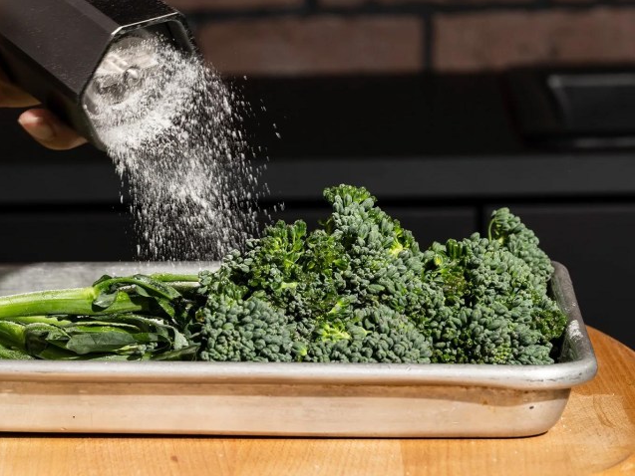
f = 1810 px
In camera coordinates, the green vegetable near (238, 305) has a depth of 28.7 inches.
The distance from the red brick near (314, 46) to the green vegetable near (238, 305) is 26.8 inches.
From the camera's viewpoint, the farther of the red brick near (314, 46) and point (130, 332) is the red brick near (314, 46).
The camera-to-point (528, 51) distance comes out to 54.6 inches.
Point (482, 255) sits 29.3 inches from the camera.
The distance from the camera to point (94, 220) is 44.7 inches.
